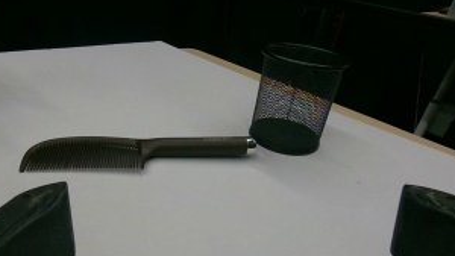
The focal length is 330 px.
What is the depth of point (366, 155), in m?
0.375
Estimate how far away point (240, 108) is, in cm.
45.4
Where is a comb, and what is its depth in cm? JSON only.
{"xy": [126, 152], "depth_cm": 31.1}
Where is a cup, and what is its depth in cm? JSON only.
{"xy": [296, 99], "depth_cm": 32.6}
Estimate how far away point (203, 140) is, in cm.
32.6
